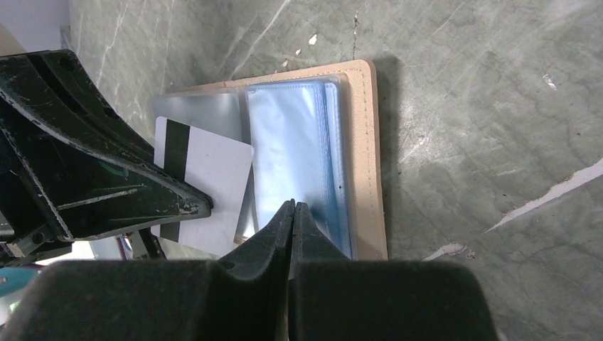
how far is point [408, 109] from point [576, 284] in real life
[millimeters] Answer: About 72 millimeters apart.
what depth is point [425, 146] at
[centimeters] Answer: Close to 10.9 centimeters.
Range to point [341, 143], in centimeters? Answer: Its depth is about 12.2 centimeters.
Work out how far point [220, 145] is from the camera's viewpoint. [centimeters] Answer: I'd say 17.0 centimeters.
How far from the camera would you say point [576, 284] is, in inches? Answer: About 3.4 inches.
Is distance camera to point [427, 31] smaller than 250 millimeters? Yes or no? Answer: yes
